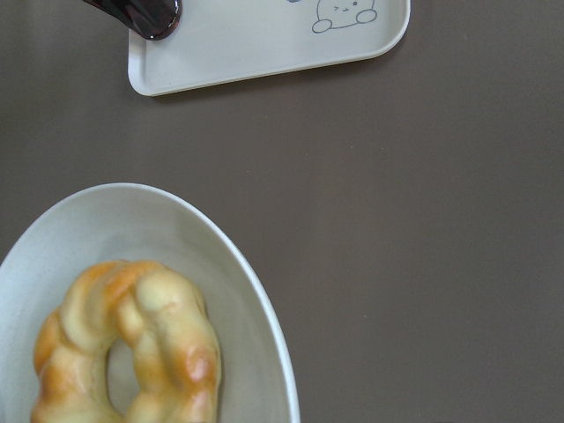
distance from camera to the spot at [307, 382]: 14.2 inches
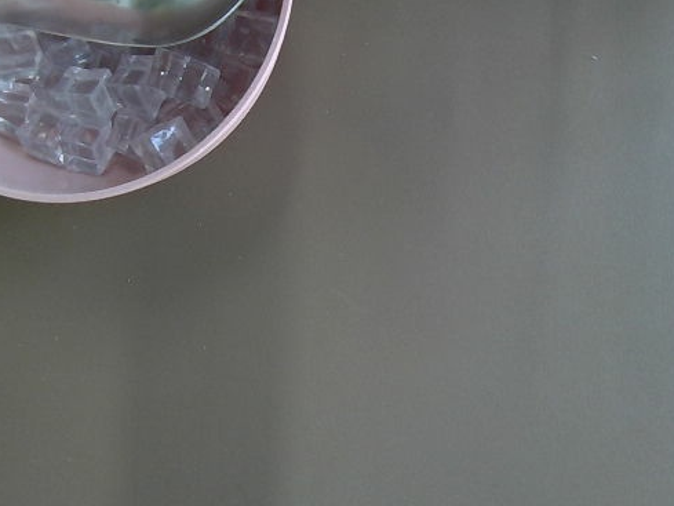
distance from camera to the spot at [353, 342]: 14.0 inches
